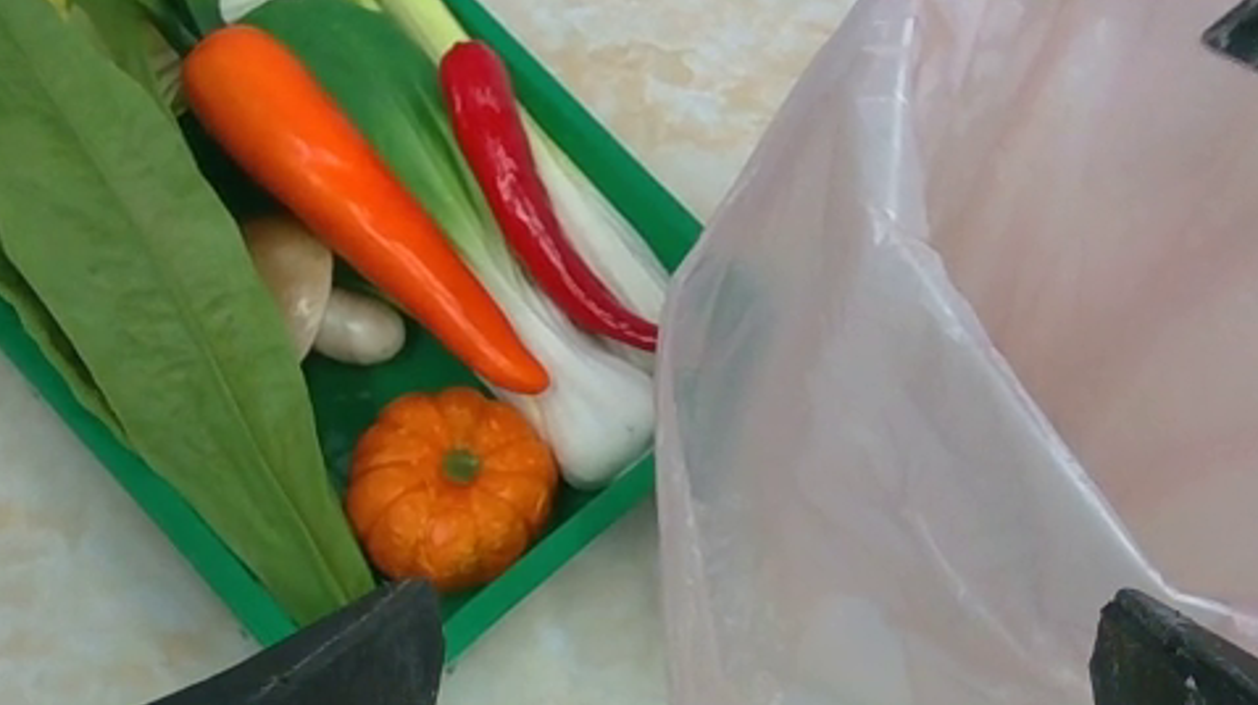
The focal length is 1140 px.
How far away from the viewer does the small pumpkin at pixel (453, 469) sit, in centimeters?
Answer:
~42.1 centimeters
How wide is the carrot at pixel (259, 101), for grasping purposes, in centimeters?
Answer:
~3.5 centimeters
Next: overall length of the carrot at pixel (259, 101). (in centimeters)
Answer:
~17.3 centimeters
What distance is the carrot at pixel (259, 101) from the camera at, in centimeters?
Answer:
~40.7 centimeters
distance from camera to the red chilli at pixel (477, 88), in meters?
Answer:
~0.448 meters
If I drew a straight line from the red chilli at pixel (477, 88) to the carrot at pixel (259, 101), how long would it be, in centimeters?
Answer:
~8.2 centimeters
